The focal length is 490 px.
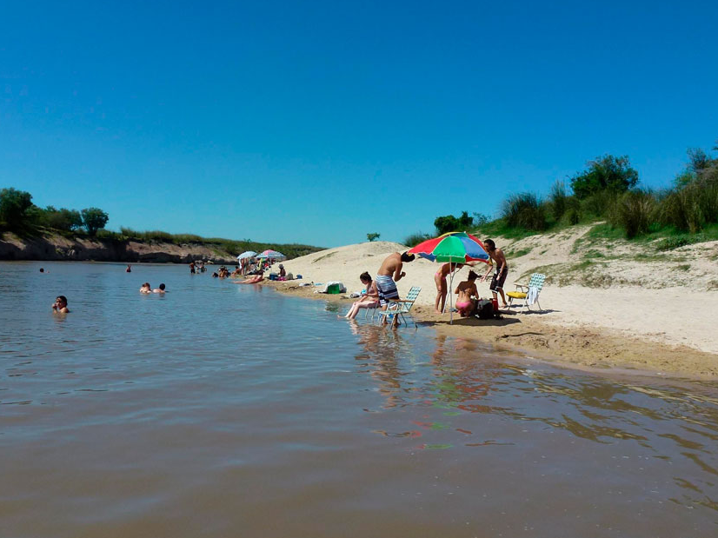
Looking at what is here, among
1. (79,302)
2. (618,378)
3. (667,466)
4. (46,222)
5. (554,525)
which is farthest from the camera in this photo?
(46,222)

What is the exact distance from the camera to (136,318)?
13.2m

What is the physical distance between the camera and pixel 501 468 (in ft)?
12.2

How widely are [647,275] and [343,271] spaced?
21.4 meters

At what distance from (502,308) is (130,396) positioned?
10.7 metres

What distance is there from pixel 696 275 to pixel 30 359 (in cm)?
1585

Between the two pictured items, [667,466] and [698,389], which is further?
[698,389]

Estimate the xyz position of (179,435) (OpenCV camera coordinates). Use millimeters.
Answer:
(-1544, 1444, 4362)

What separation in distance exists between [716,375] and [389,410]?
5.08 metres

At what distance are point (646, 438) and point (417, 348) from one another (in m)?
5.10

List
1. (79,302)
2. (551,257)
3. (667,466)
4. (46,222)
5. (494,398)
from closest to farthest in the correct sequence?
(667,466), (494,398), (79,302), (551,257), (46,222)

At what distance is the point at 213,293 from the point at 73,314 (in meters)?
9.98

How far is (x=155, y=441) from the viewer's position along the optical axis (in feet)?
13.9

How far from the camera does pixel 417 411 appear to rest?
518 cm

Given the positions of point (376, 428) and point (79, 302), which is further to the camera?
point (79, 302)

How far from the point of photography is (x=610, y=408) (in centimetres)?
530

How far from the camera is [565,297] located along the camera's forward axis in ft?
47.5

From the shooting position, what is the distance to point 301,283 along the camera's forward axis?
2931cm

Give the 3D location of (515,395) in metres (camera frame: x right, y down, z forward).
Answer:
(1.90, 1.53, 5.84)

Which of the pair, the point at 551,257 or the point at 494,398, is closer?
the point at 494,398

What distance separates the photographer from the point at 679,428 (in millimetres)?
4629

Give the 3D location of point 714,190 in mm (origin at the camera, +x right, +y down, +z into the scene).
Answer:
(13740, -3009, 17989)

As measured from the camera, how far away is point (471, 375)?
6.93 m
